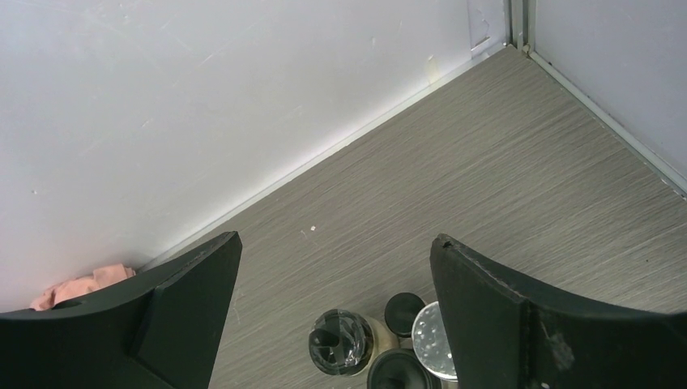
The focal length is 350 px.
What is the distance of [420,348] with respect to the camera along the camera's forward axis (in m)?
0.27

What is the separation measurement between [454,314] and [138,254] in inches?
27.59

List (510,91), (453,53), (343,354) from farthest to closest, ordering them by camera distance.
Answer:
(453,53) > (510,91) > (343,354)

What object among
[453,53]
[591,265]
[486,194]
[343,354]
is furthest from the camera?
[453,53]

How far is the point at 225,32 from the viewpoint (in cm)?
40.5

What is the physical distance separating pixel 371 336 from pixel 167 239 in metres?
0.48

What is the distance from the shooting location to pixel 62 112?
41.7 centimetres

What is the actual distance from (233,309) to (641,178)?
0.56 metres

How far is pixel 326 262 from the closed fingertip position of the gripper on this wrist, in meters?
0.36

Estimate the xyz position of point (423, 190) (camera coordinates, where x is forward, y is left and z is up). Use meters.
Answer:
(0.485, -0.116, 0.012)

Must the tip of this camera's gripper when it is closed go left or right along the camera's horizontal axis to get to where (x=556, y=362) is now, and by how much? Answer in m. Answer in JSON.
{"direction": "right", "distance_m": 0.043}

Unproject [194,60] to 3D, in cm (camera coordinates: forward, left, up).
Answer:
(41.8, 17.3, 16.6)

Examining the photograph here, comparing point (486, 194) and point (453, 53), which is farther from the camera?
point (453, 53)

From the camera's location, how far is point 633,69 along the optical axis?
37.6cm

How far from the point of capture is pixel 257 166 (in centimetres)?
59.0

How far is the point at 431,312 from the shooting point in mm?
275

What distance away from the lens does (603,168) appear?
39.6 cm

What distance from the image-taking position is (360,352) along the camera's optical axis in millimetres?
327

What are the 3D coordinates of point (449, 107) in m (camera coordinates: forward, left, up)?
(0.520, -0.164, 0.136)

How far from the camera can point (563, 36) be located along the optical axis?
451 mm

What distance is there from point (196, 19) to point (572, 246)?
1.583 feet

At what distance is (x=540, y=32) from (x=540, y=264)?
0.33m

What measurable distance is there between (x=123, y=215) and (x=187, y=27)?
1.140ft

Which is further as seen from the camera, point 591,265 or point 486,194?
point 486,194

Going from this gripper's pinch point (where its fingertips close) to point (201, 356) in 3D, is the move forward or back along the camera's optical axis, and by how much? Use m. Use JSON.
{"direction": "back", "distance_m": 0.039}

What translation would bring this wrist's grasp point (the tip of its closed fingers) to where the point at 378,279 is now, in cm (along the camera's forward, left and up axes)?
(31.2, -5.5, -8.8)
